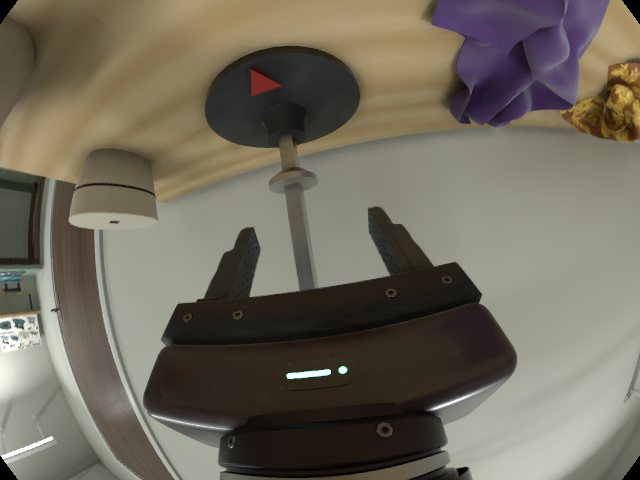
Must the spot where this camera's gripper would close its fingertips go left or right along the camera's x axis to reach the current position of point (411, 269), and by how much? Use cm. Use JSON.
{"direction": "right", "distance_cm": 4.6}

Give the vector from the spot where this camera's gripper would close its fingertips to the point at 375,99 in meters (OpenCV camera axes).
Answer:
(0.061, -0.133, 0.036)

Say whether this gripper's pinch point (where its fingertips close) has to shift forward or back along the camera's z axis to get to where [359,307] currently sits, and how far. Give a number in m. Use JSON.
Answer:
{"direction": "back", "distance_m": 0.096}

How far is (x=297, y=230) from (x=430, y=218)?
198 millimetres

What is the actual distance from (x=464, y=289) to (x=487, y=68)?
0.718 ft

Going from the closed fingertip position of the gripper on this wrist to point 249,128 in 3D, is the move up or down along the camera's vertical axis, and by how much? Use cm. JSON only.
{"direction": "up", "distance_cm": 10.0}

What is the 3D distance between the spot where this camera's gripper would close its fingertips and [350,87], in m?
0.125

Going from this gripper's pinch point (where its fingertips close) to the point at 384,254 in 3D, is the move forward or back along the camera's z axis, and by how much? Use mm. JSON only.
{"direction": "back", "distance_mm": 33}

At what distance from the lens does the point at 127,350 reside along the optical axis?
0.421m

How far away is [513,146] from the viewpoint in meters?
0.255

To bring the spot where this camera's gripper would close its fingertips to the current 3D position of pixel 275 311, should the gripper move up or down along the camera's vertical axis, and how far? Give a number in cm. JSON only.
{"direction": "down", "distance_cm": 3.1}

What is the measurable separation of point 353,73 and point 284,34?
71 millimetres

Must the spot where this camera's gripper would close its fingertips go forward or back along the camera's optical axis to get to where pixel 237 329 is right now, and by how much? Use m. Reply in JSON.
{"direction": "back", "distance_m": 0.098}

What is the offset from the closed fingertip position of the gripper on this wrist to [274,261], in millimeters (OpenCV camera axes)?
(-60, 39, 167)

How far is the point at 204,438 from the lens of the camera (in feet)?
0.158

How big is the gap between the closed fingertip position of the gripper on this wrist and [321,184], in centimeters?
17.1

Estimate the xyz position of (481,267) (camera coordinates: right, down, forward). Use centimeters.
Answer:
(22.2, 3.8, 26.5)

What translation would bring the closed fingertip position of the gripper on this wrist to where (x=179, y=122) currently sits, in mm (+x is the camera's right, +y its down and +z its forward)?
(-129, -105, 11)

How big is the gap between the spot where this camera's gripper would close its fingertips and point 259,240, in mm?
193

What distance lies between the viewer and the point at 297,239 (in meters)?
0.176
